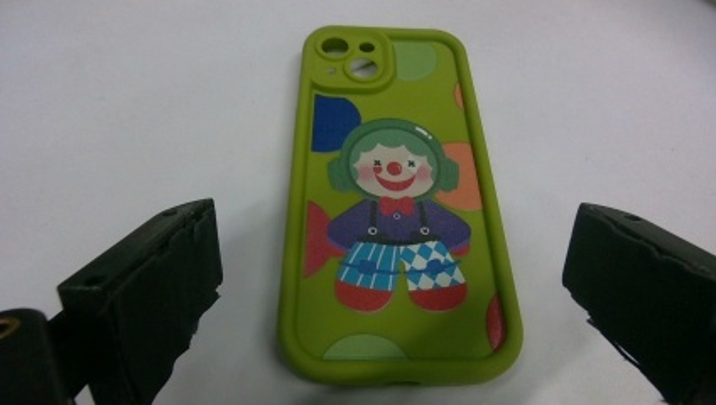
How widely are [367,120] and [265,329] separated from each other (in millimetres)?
87

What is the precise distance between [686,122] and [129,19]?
0.276 meters

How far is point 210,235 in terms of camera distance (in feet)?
0.281

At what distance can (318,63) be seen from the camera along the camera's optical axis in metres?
0.161

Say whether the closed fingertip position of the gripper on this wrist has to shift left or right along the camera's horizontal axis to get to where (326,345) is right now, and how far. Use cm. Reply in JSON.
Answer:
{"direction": "left", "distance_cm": 1.9}

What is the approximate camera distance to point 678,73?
0.601ft

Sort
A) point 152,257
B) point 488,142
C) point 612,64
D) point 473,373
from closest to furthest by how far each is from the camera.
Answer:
point 152,257
point 473,373
point 488,142
point 612,64

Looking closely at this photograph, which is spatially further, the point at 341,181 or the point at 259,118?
the point at 259,118

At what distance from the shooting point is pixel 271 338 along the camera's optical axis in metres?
0.119

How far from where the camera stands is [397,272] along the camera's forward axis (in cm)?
12.0

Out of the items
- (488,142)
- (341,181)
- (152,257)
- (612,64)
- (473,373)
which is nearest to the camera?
(152,257)

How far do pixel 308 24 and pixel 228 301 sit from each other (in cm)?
14.3

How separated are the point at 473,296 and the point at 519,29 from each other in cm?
15.3

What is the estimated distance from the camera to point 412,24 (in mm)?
193

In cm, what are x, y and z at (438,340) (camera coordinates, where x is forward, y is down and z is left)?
(11.1, 4.2, -2.4)

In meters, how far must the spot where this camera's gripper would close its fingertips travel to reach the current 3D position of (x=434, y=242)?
0.021

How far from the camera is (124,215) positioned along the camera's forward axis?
0.137 metres

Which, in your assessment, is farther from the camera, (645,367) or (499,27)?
(499,27)

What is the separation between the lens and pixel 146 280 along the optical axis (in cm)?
6.5

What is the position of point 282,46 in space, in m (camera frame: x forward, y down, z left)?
(0.181, -0.078, 0.037)

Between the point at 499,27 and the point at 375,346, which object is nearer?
the point at 375,346

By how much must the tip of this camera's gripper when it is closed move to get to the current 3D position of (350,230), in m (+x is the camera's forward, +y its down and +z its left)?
(0.012, 0.002, 0.012)

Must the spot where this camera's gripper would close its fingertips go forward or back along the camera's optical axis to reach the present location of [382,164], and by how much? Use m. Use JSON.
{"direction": "forward", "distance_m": 0.025}

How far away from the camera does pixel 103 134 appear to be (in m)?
0.153

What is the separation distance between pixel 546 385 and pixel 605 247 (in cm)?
6.0

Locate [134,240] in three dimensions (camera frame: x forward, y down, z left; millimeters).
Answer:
(70, 7, 43)

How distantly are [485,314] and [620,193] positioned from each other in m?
0.086
